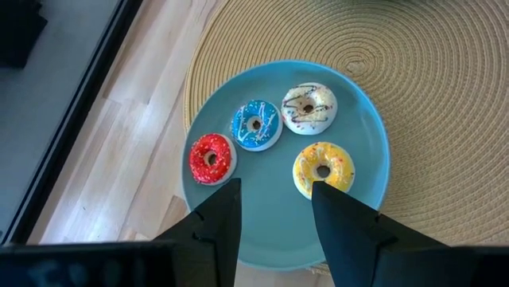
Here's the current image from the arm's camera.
The blue plate located at <366, 127>, left of the hand or right of it? -> Pretty sure it's right.
How far does the arm still need to advance before the fingertips are even with the blue plate located at <366, 127>? -> Something like 11.6 cm.
